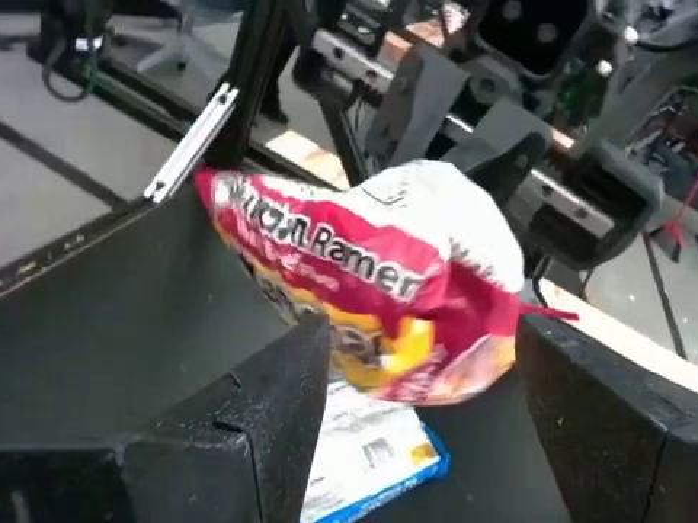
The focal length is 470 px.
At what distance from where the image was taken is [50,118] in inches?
75.17

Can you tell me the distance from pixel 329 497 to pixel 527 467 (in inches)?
8.36

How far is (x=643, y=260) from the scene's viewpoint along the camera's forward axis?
123.16 inches

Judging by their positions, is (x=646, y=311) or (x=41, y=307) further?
(x=646, y=311)

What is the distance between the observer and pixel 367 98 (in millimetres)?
234

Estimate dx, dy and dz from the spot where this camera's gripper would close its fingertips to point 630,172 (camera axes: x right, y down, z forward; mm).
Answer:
(100, -56, 83)

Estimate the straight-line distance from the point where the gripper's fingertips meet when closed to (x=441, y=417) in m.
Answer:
0.362

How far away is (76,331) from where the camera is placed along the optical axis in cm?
37.3

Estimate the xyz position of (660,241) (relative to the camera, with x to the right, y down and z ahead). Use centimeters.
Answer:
(243.5, -15.4, 348.0)

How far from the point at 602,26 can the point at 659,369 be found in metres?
0.591

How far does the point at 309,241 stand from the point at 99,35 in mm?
631

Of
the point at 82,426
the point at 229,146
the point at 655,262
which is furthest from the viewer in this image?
the point at 655,262

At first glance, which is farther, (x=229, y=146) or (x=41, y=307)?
(x=229, y=146)

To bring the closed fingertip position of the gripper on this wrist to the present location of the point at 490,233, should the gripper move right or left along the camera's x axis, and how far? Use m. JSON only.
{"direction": "right", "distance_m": 0.021}

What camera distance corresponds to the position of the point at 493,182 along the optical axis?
198mm

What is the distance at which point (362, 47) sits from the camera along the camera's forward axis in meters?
0.227

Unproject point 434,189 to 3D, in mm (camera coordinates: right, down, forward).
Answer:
(25, -21, 139)

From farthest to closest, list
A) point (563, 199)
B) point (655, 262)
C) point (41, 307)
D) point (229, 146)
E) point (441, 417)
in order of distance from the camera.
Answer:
1. point (655, 262)
2. point (229, 146)
3. point (441, 417)
4. point (41, 307)
5. point (563, 199)

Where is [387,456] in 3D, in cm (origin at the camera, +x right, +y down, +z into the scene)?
(3.0, 14.8, 35.9)

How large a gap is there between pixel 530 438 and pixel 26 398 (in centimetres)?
42.3

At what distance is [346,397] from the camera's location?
1.278ft

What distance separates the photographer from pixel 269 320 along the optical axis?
45.1 centimetres

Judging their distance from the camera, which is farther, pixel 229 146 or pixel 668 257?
pixel 668 257

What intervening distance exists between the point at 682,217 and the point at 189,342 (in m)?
4.616

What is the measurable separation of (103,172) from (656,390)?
6.560 ft

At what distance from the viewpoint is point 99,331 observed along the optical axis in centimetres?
38.0

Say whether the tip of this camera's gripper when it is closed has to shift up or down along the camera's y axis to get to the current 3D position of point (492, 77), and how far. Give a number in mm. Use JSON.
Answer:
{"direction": "up", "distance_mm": 102}
